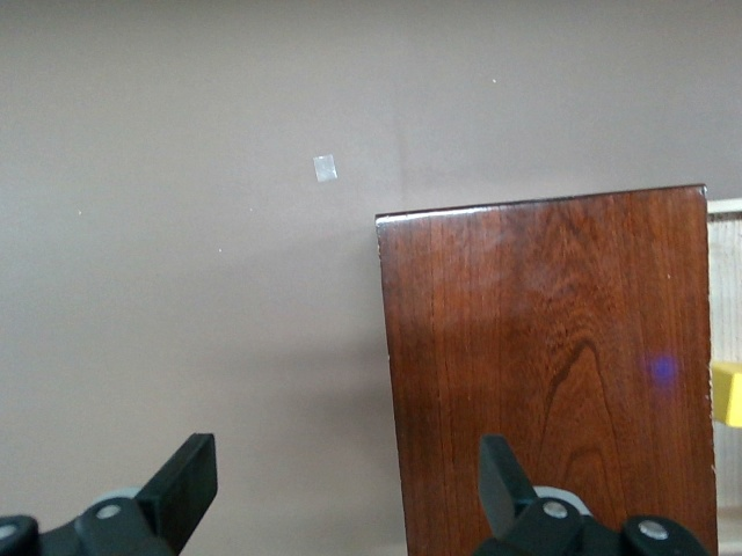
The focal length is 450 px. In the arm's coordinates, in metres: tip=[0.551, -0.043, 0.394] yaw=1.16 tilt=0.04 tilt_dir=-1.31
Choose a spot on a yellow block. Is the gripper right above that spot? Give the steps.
Yellow block: at (725, 373)
Going straight down, the gripper lands at: (376, 296)
Gap right in the image ~ 0.324 m
Gap up in the image ~ -0.056 m
Image right, in the arm's axes = (cos(yaw), sin(yaw)) = (cos(1.16), sin(1.16)) = (0.399, 0.917)
Image up, in the arm's axes = (-sin(yaw), cos(yaw)) = (-0.917, 0.399)
Move = gap right * image right + gap up * image up = 0.324 * (0.399, 0.917) + (-0.056) * (-0.917, 0.399) = (0.181, 0.275) m
Target = tip + move = (0.551, -0.043) + (0.181, 0.275) = (0.732, 0.232) m
Distance to move = sqrt(0.181**2 + 0.275**2) = 0.329 m
Lined up (within 0.02 m)? 0.329 >= 0.02, so no
